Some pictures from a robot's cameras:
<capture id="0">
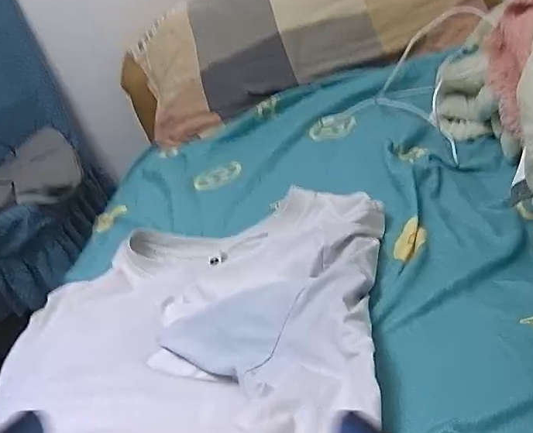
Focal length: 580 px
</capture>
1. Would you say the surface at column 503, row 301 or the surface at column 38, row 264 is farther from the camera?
surface at column 38, row 264
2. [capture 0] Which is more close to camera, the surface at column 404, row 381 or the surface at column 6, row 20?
surface at column 404, row 381
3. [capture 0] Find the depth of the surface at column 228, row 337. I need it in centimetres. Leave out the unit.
45.4
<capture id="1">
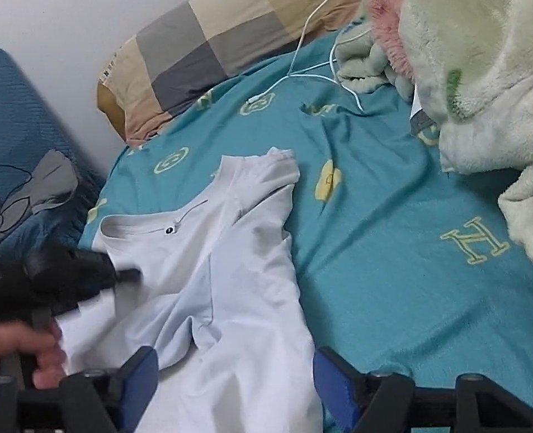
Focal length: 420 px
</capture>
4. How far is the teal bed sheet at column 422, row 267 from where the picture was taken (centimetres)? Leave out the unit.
30.0
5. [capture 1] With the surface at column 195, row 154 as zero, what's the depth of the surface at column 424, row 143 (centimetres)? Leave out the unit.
-21.5
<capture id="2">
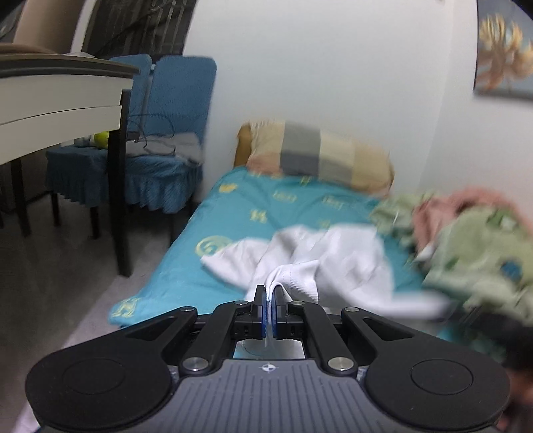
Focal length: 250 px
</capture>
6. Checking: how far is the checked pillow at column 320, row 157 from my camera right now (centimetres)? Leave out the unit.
103.6
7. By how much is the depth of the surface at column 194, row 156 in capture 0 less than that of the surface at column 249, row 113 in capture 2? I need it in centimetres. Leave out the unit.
25.6
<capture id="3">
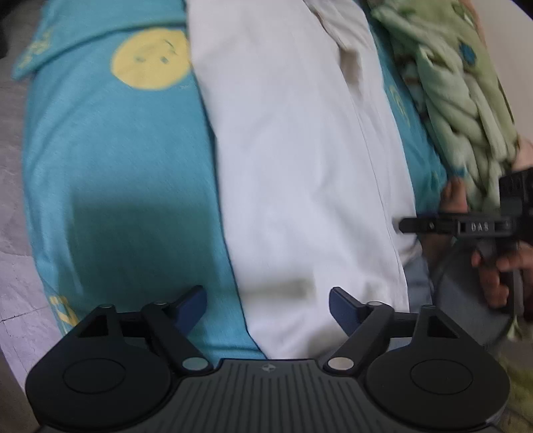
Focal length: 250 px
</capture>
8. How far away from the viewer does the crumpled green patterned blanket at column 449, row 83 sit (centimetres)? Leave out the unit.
27.6
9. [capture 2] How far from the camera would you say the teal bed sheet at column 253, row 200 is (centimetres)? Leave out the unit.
72.7
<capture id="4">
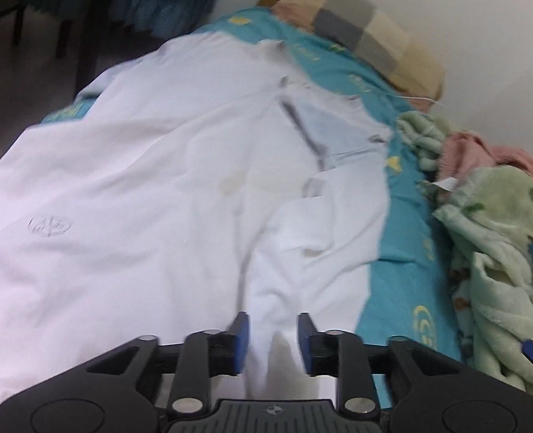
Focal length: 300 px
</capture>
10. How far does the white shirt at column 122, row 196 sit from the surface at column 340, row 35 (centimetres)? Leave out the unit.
91.4
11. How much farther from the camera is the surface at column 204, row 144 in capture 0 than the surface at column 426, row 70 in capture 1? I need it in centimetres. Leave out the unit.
65.8
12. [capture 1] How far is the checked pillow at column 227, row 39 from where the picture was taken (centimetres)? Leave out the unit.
89.0
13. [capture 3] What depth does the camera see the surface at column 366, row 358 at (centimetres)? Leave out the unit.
6.4
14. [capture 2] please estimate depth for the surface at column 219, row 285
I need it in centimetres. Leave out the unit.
38.3
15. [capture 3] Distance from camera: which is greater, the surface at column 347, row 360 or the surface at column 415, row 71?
surface at column 415, row 71
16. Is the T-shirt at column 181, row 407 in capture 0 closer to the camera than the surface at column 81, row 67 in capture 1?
Yes.
